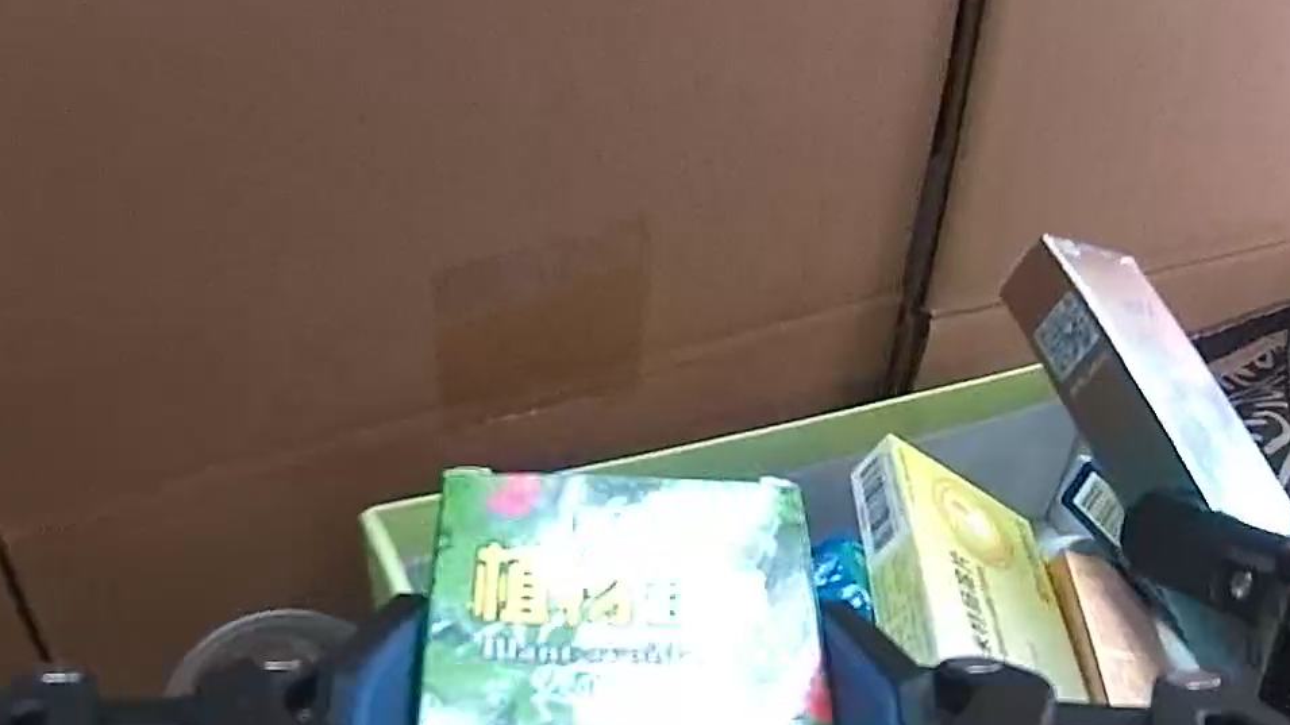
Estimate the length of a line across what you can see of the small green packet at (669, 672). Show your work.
True size ~ 5.3 cm
Endpoints: (422, 667), (823, 676)
Apparent size = sqrt((823 - 422)**2 + (676 - 667)**2) = 401 px
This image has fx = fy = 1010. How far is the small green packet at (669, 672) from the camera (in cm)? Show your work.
Depth = focal length * true size / apparent size = 1010 * 5.3 / 401 = 13.3 cm
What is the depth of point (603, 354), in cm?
32.7
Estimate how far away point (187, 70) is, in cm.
21.4
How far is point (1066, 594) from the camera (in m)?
0.27
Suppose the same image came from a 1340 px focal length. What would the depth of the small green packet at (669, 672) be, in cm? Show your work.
Depth = focal length * true size / apparent size = 1340 * 5.3 / 401 = 17.7 cm
